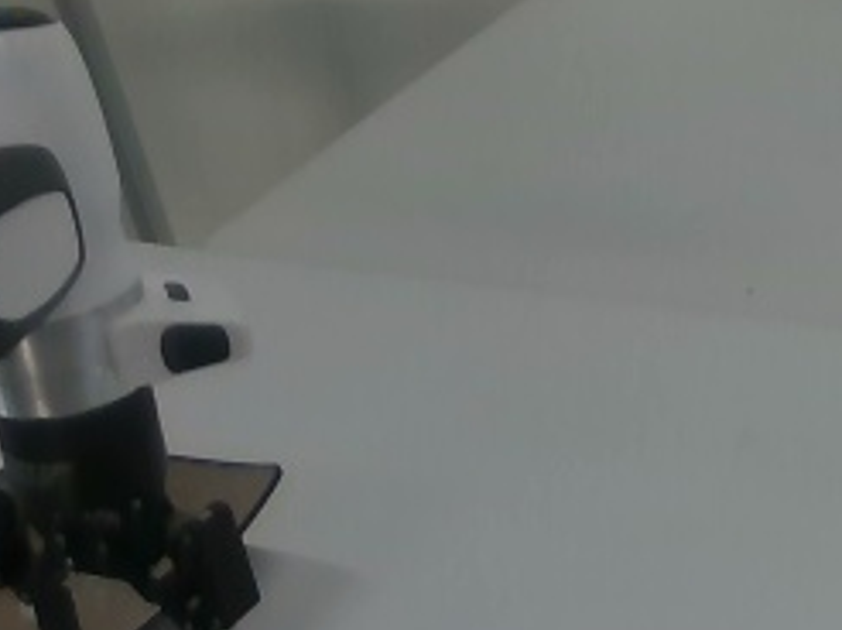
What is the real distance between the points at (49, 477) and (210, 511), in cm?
7.7
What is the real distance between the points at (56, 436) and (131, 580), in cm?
9.0
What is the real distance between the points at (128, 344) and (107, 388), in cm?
2.3
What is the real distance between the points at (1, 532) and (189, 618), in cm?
11.5
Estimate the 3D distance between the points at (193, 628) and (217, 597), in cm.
2.8
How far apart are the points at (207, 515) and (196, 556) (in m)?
0.020
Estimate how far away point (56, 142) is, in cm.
90.8
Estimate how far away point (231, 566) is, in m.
1.017
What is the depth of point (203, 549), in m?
0.998
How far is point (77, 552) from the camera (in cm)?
103.5
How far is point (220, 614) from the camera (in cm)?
101.4
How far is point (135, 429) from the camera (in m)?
0.991
